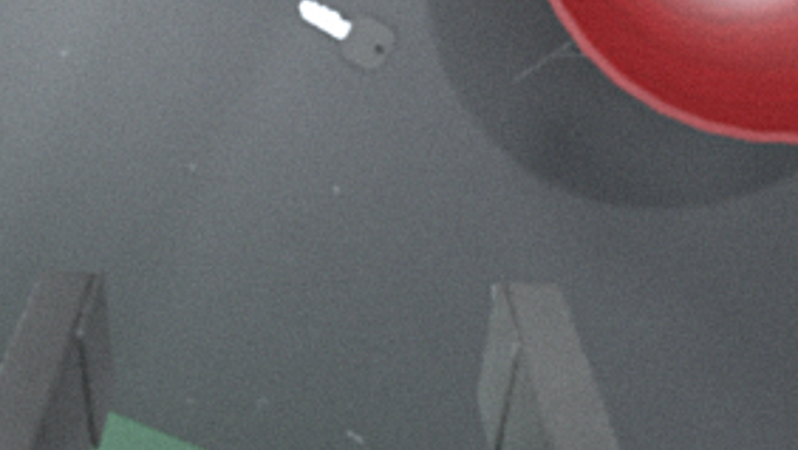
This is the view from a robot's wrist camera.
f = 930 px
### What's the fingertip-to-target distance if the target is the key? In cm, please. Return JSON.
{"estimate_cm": 26}

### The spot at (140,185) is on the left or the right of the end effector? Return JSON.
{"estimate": "left"}

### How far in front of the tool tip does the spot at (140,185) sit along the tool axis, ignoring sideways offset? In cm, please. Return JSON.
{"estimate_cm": 24}

